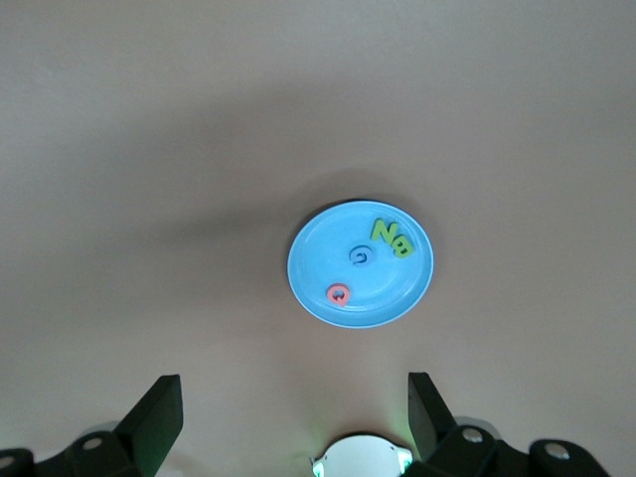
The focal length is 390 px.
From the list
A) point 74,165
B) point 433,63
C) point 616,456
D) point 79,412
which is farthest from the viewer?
point 616,456

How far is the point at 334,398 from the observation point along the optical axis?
26.04 inches

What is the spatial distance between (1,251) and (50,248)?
0.233ft

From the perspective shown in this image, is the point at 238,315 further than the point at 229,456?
No

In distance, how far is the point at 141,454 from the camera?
11.6cm

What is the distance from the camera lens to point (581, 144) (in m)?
0.47

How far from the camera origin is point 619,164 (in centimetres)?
48.2

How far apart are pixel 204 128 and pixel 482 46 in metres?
0.33

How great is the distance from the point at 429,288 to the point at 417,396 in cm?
45.0

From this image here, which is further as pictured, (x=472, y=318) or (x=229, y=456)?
(x=229, y=456)

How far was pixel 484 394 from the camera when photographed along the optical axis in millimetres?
656

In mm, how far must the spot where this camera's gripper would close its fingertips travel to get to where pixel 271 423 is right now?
594

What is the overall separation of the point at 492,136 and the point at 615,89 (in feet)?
0.47

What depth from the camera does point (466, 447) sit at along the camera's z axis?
0.323 ft

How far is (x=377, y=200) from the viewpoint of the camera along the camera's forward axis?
0.51 meters

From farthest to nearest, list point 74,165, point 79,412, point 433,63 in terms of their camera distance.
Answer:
point 79,412 → point 74,165 → point 433,63

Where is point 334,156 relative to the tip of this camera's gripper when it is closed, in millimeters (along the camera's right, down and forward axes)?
(28, -164, 317)

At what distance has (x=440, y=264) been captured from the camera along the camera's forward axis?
0.55 m

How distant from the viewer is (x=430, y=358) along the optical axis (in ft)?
2.04

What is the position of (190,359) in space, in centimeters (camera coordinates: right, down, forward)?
(-21.2, 19.4, 62.3)

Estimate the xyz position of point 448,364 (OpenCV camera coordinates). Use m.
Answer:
(0.210, 0.203, 0.626)

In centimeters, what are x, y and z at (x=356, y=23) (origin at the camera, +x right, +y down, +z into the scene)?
(3.9, -23.6, 41.6)

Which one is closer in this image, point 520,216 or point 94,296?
point 520,216

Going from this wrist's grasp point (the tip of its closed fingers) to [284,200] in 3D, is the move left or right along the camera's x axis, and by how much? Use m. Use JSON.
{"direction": "left", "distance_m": 0.036}

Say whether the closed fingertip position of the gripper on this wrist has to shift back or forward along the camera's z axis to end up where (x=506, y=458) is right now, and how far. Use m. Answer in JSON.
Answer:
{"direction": "back", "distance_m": 0.064}

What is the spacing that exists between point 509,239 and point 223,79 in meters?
0.42

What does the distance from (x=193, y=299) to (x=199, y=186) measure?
17.9 cm
